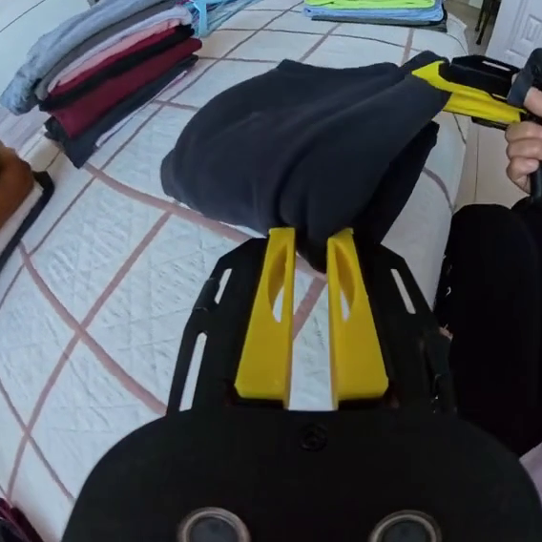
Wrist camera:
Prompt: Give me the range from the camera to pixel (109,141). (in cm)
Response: 45

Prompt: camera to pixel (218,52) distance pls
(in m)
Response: 0.54

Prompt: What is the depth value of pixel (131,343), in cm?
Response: 28

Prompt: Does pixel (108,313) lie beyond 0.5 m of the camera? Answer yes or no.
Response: No.

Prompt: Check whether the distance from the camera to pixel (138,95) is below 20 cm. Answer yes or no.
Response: No.

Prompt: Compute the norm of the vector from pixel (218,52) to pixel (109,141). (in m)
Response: 0.37

